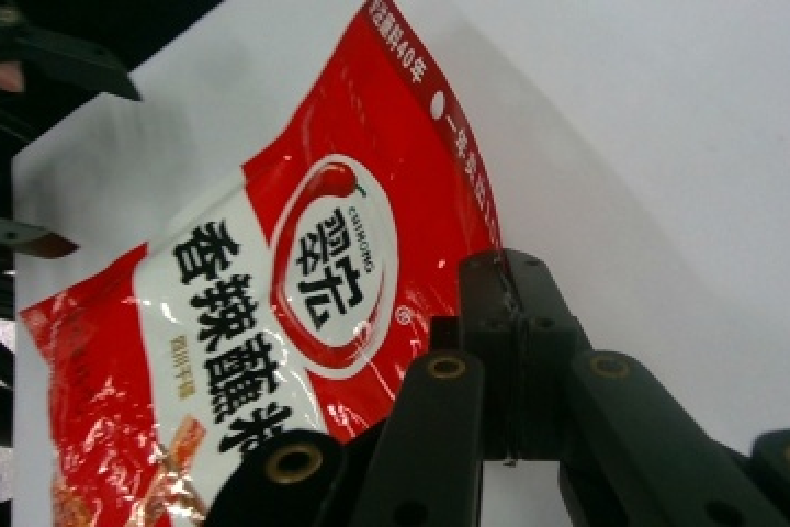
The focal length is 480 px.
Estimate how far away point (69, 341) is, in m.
0.198
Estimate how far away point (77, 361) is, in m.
0.191
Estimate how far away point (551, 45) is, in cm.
17.6
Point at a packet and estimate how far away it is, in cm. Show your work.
Pixel: (244, 334)
Edges: (56, 497), (469, 126)
Size in pixels = sqrt((469 - 56)**2 + (497 - 126)**2) = 555 px
Actual size ~ 19.7 cm
Distance from the camera = focal length * actual size / size in pixels = 480 * 19.7 / 555 = 17.0 cm
